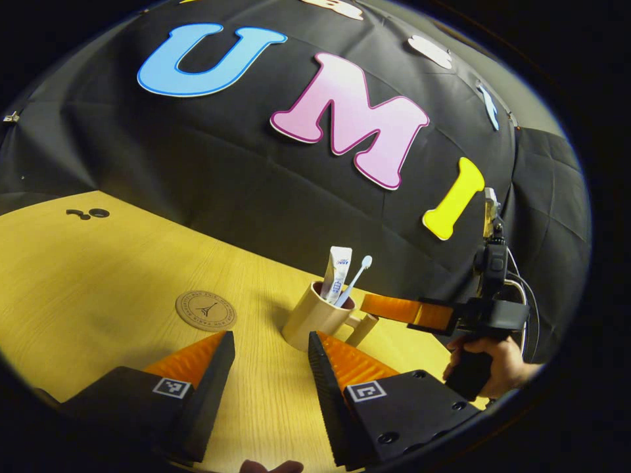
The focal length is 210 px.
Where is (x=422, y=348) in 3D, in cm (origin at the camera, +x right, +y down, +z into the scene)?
(30.4, 32.5, 43.1)

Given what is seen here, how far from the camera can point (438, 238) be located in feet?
2.049

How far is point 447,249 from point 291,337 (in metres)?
0.658

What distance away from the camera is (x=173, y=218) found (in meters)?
0.443

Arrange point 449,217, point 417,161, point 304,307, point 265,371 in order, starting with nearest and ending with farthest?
point 265,371
point 304,307
point 417,161
point 449,217

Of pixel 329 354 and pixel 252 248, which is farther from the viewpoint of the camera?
pixel 252 248

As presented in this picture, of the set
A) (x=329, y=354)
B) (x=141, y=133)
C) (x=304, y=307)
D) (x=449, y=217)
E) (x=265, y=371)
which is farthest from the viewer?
(x=449, y=217)

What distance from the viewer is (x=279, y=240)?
1.719 feet

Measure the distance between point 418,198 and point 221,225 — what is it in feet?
1.750

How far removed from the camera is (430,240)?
62.0 centimetres

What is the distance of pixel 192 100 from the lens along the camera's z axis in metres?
0.296

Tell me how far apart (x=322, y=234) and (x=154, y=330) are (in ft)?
1.437

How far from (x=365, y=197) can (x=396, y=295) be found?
18.18 inches

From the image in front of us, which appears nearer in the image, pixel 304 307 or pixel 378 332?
pixel 304 307

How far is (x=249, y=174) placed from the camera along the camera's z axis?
420mm

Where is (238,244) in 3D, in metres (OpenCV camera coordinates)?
(-0.196, 0.024, 0.515)

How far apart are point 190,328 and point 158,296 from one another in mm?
73

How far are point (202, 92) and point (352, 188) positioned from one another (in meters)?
0.420

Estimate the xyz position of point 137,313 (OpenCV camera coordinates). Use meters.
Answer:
(-0.208, 0.107, 0.167)

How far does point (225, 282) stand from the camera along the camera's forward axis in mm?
346

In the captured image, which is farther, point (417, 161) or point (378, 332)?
point (417, 161)

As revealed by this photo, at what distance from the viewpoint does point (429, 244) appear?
2.059 ft

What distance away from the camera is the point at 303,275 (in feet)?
1.841
